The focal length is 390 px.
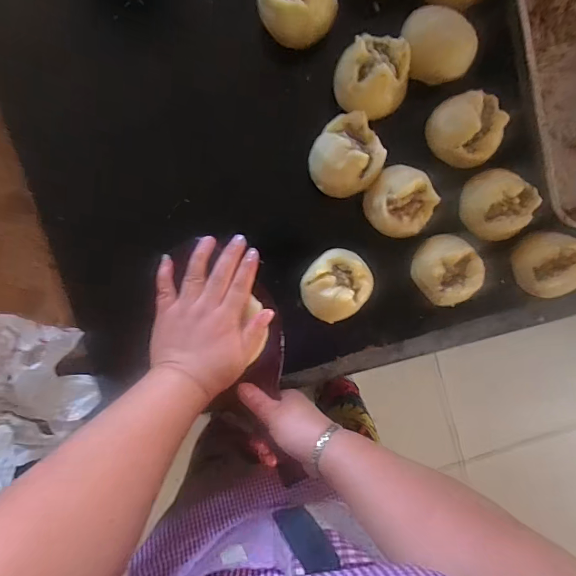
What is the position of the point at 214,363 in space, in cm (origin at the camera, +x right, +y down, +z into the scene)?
(-7.3, 7.5, 39.5)

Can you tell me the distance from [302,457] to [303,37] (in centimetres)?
43.9

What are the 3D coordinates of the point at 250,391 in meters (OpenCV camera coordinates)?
(-0.041, 0.113, 0.436)

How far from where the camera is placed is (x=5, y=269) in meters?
0.47

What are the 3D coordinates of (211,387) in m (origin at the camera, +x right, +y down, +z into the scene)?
(-0.075, 0.099, 0.394)

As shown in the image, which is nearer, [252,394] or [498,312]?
[252,394]

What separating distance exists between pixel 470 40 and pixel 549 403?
1.70m

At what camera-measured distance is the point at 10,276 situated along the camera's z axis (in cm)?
46.4

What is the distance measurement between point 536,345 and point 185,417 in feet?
5.63

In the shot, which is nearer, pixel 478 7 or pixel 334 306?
pixel 334 306

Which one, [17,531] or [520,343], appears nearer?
[17,531]

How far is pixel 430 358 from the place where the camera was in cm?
124.0

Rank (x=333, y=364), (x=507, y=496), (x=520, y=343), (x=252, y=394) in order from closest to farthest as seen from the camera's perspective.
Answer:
(x=252, y=394)
(x=333, y=364)
(x=520, y=343)
(x=507, y=496)

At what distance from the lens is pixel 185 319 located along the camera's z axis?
407 mm

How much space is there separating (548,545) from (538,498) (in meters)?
1.95

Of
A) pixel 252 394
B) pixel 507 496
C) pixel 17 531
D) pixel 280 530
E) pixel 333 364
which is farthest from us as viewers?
pixel 507 496

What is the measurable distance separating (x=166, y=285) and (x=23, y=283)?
0.611 ft

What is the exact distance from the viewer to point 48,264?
0.46 metres

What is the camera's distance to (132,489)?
296 millimetres

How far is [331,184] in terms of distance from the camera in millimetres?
416

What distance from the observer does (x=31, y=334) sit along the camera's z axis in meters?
0.46

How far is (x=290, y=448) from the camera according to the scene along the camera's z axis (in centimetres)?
42.3

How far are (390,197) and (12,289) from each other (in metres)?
0.44
